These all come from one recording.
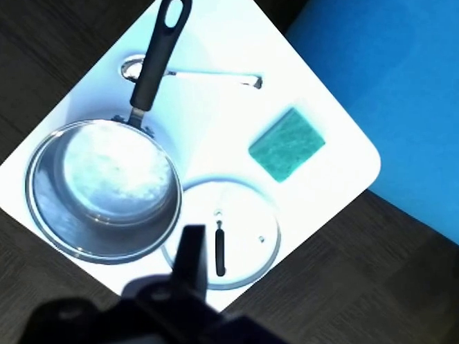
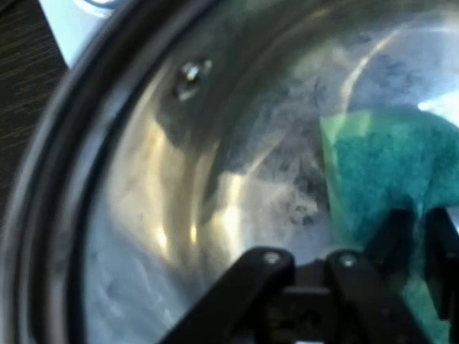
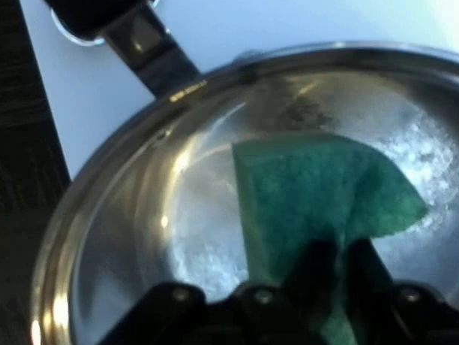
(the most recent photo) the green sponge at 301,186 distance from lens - 16.7 cm
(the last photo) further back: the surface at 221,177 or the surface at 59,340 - the surface at 221,177
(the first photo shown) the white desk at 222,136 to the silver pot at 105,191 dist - 16.6 cm
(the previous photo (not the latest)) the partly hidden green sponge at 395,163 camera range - 15.0 cm
